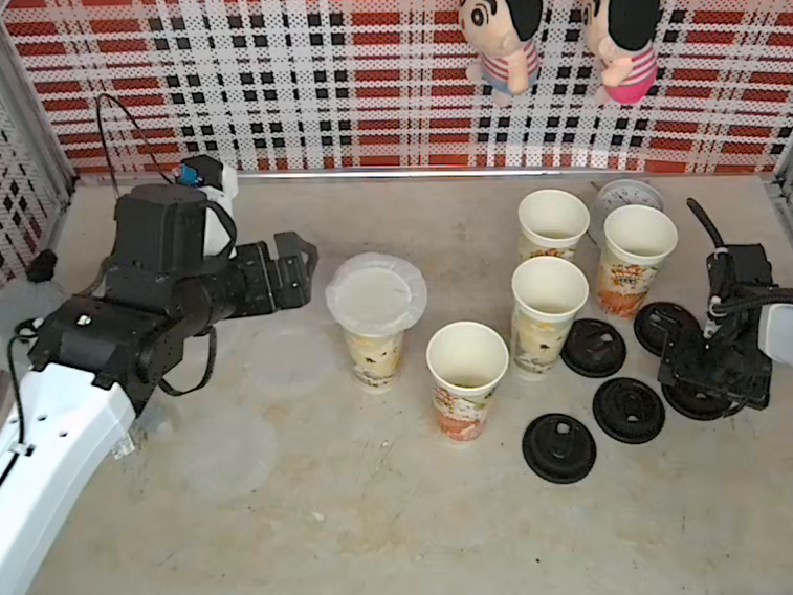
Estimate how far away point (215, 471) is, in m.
0.924
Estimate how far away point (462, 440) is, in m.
0.916
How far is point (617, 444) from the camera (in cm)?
94.6
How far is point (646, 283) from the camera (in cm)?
97.2
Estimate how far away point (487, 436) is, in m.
0.943
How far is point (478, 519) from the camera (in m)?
0.895
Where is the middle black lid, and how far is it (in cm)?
(628, 412), 95.4 cm
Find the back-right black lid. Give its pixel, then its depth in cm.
(662, 329), 102.9 cm
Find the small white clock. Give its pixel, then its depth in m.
(618, 194), 1.155 m
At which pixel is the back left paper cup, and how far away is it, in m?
(550, 219), 0.990 m
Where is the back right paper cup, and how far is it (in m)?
(638, 237), 0.978 m
